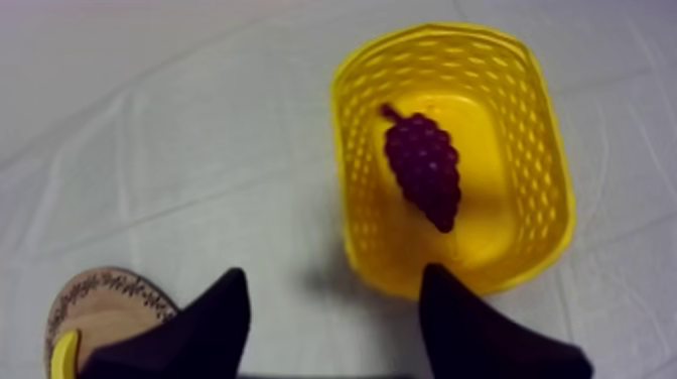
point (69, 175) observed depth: 462 mm
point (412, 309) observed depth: 365 mm
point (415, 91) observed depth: 394 mm
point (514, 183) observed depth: 360 mm
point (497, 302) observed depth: 353 mm
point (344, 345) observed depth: 367 mm
